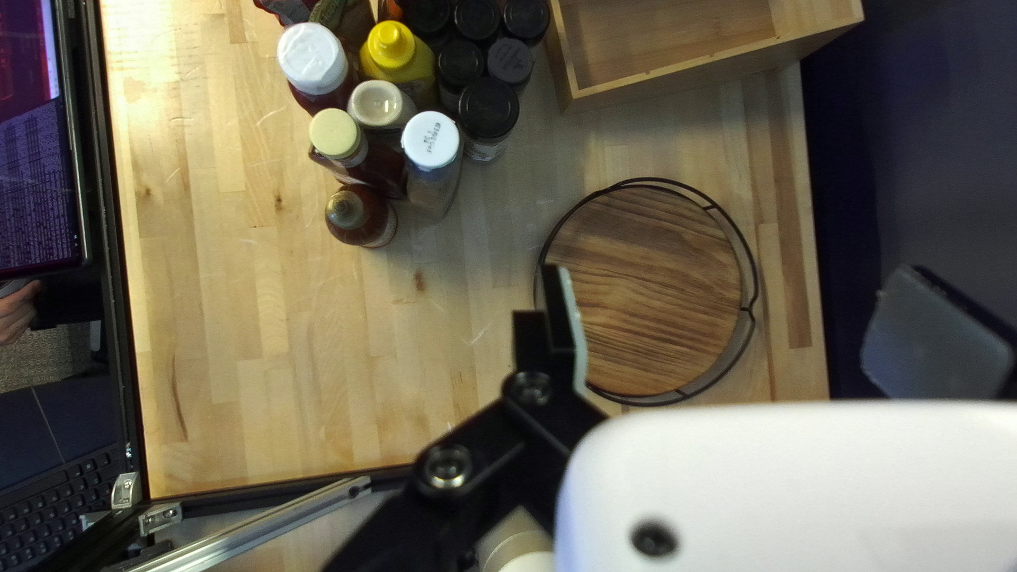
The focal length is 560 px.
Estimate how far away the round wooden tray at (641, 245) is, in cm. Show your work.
Actual size ≈ 24.9 cm
Edge pixels: (617, 185), (697, 392)
Apparent size = √((697 − 617)² + (392 − 185)²) = 222 px
Depth = focal length × actual size ÷ apparent size = 560 × 24.9 ÷ 222 = 62.8 cm
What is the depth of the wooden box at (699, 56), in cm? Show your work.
Actual size ≈ 27.3 cm
Edge pixels: (549, 56), (803, 56)
Apparent size = 803 − 549 = 254 px
Depth = focal length × actual size ÷ apparent size = 560 × 27.3 ÷ 254 = 60.2 cm
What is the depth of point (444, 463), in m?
0.094
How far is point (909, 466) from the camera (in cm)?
7.1
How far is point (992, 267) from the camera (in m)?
0.616
